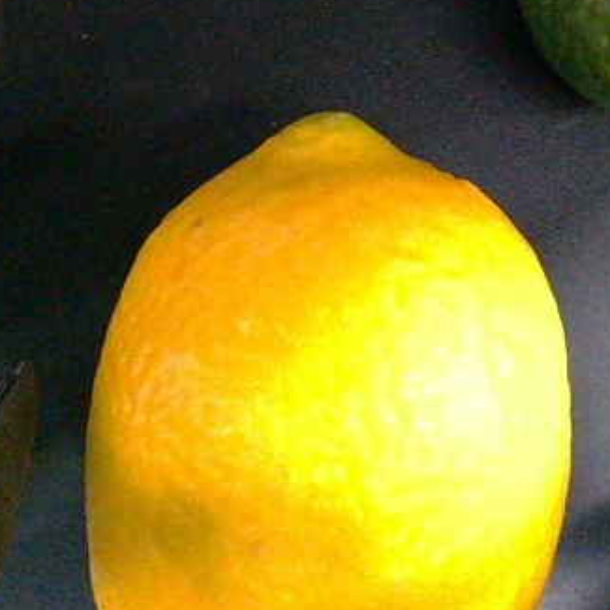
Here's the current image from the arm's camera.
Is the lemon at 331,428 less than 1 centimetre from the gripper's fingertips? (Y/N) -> N
